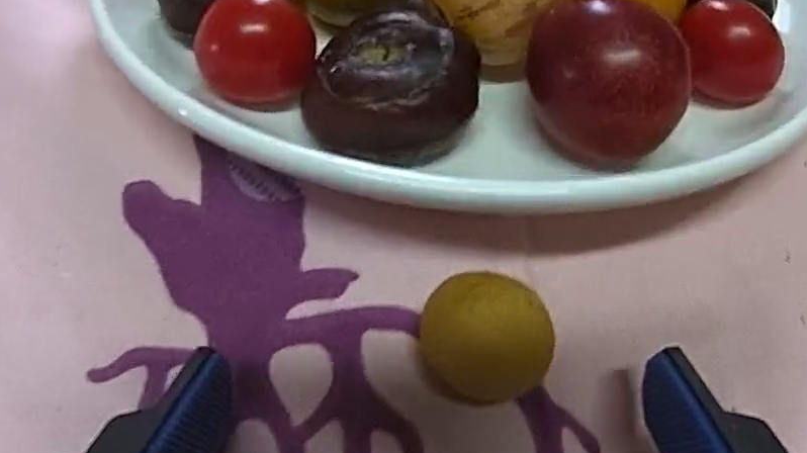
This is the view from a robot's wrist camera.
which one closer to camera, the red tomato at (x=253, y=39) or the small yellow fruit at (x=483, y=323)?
the small yellow fruit
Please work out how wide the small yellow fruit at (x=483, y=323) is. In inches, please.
1.0 inches
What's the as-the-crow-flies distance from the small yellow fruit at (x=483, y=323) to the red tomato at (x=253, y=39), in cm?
8.5 centimetres
